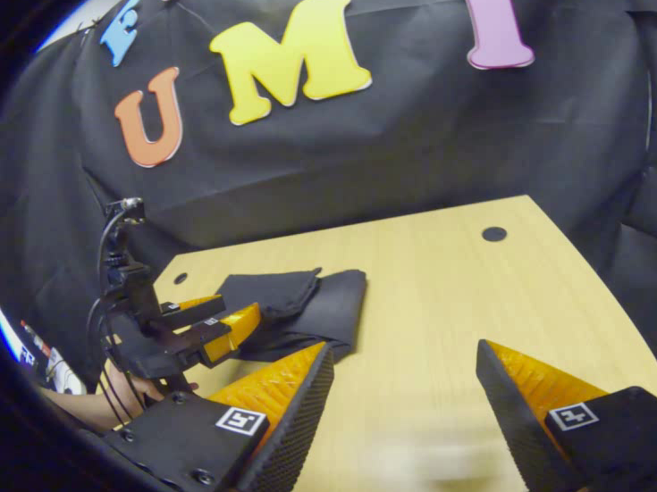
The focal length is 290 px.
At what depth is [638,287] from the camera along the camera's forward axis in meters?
0.495

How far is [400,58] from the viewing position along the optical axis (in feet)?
1.460

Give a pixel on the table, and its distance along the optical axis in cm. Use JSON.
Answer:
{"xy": [436, 296], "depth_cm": 43.1}

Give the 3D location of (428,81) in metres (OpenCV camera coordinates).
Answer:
(0.178, -0.373, 0.461)

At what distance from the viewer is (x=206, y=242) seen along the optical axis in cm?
87.8

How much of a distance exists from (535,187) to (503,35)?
17.21 inches

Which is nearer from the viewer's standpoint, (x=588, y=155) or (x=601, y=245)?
(x=588, y=155)

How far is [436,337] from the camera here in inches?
14.40

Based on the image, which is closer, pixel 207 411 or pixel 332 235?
pixel 207 411

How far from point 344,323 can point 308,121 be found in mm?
467

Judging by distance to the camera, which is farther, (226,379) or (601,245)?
(601,245)

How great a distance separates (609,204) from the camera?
496 millimetres

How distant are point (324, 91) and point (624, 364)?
2.447ft

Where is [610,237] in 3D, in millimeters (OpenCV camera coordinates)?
(859, -18, 570)

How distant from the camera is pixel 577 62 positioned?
12.89 inches

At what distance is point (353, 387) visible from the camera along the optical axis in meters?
0.349

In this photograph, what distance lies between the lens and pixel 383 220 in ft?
2.230

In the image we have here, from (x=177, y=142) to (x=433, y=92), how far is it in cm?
67.6
